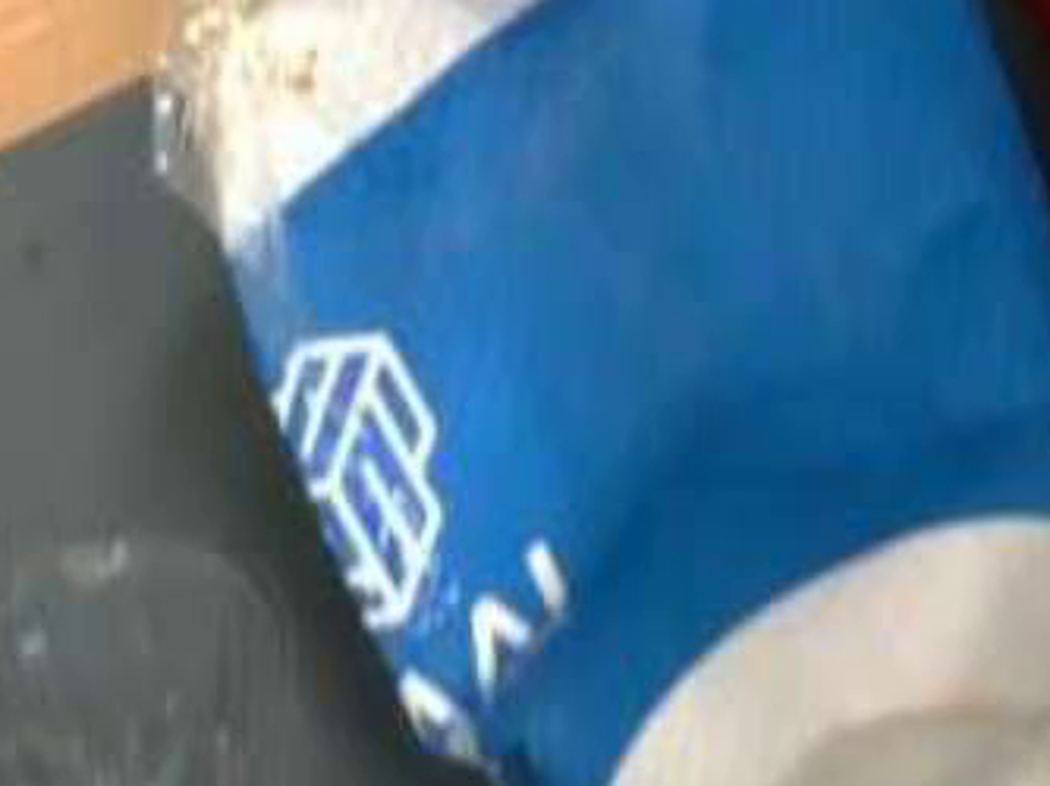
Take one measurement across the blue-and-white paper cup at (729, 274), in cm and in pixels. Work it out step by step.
Physical size ≈ 8.8 cm
Edges: (293, 462), (1032, 144)
Apparent size = √((1032 - 293)² + (462 - 144)²) = 805 px
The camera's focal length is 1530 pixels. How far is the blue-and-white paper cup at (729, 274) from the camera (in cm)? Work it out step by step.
Distance from the camera = focal length × physical size / apparent size = 1530 × 8.8 / 805 = 16.7 cm
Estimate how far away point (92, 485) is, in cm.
23.1
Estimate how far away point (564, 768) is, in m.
0.154
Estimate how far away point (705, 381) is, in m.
0.166
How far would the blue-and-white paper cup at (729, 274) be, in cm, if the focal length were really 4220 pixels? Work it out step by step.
Distance from the camera = focal length × physical size / apparent size = 4220 × 8.8 / 805 = 46.1 cm
